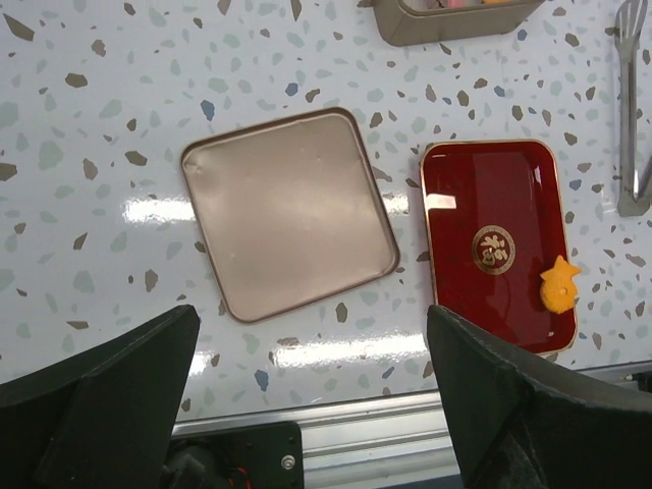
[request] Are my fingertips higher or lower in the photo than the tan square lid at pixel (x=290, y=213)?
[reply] Lower
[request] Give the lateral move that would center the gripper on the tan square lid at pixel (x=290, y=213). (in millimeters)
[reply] 33 mm left
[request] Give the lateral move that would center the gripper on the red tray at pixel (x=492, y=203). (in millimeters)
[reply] 192 mm right
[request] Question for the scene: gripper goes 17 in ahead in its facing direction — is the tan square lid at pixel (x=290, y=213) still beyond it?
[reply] No
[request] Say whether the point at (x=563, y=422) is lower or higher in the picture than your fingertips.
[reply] Lower
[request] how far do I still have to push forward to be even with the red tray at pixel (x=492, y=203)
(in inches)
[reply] 10.0 in
